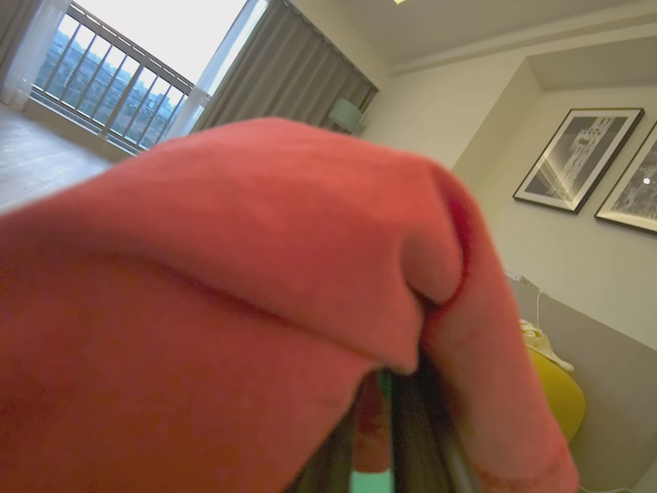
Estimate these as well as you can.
Find out if the spot at (587, 267) is farther than 3 meters from the camera
Reply YES or NO.

NO

Camera-to-spot at (188, 115) range?

3.26 meters

How far away does the spot at (278, 93) sit from the point where this was shot?

3.39 meters

What's the camera's distance to the spot at (534, 68)?

1.99 meters

Depth of the spot at (16, 127) from the viewer?

2.38 meters

Tell me the distance between the spot at (598, 180) and the spot at (188, 115).

3.25 meters

What is the distance between the camera and the spot at (598, 180)?

1.51 meters

From where this photo was taken, how far away is the spot at (614, 57)?

1.53 meters

